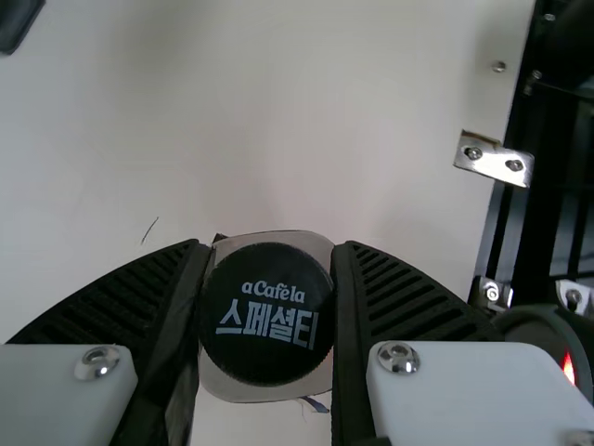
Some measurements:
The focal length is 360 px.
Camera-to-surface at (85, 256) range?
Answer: Looks like 309 mm.
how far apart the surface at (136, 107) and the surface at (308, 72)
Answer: Straight line: 166 mm.
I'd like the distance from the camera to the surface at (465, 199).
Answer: About 321 mm from the camera.
